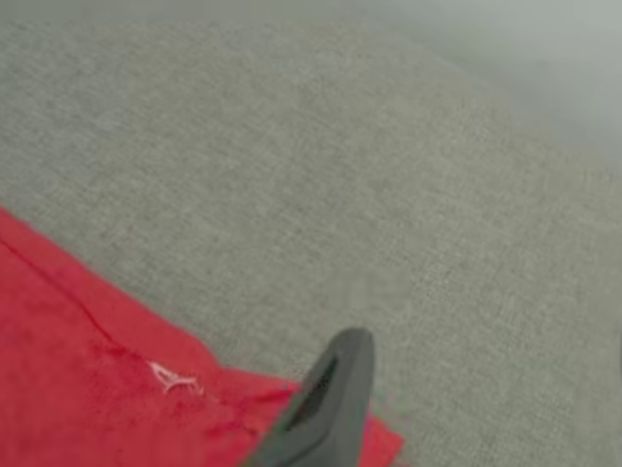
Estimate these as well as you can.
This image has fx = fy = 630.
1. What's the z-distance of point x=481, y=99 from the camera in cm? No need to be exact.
35
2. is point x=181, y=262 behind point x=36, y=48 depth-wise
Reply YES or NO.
NO
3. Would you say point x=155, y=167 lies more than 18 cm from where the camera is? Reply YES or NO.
YES
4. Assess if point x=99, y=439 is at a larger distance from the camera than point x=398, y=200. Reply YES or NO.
NO
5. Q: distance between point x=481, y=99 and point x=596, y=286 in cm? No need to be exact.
13
